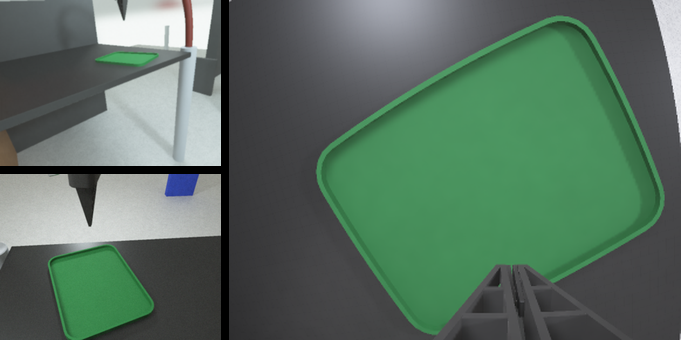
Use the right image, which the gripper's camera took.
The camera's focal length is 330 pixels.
Q1. Find the distance between the tray at (495, 172) and the camera.
A1. 31.2 centimeters

Q2. Determine whether the point at (502, 142) is located at a distance greater than 71 centimeters from the camera. (yes/no)
A2. no

Q3. camera to the point at (424, 229) distance pls
A3. 32.4 centimeters

Q4. Please tell me the depth of the point at (466, 219) as seen from the camera.
A4. 32.0 centimeters

